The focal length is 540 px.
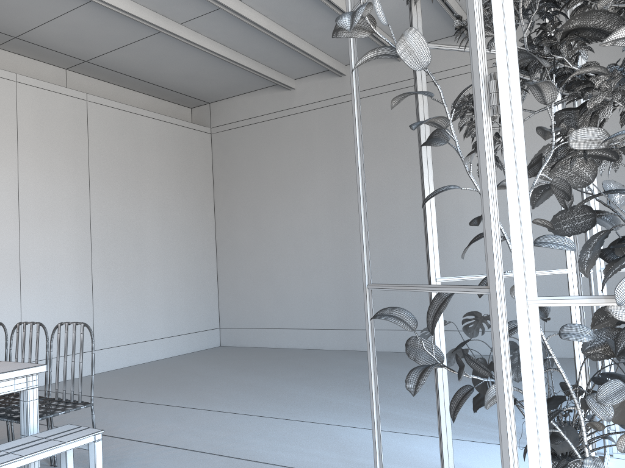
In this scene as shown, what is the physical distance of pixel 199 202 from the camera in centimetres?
928

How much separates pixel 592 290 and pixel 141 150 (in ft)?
22.3

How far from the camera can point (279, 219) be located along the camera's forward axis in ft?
29.0

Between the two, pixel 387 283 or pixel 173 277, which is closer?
pixel 387 283

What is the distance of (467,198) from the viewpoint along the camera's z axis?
7.24 meters

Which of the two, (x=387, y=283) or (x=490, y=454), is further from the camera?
(x=387, y=283)

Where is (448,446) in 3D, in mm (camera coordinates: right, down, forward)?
(605, 947, 2402)

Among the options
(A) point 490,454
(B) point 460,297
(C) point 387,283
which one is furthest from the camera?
(C) point 387,283

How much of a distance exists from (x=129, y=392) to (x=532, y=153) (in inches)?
221

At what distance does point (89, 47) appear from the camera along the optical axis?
712cm

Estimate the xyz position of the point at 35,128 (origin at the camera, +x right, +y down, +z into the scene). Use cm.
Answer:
(-351, -133, 685)

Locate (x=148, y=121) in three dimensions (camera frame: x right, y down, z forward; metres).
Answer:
(-2.56, -1.76, 8.46)

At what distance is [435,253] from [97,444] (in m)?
1.94

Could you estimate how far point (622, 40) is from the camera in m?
1.09

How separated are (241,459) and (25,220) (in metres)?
4.60

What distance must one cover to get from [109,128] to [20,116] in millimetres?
1314

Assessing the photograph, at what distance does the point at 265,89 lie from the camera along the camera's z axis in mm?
9069

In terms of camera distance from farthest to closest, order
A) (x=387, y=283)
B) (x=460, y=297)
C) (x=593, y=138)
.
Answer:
(x=387, y=283)
(x=460, y=297)
(x=593, y=138)

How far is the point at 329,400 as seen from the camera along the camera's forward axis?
202 inches

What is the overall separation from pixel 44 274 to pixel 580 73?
6.67 m

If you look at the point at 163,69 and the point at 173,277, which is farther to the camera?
the point at 173,277

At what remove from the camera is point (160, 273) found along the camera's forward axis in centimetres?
842

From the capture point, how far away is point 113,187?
25.6ft
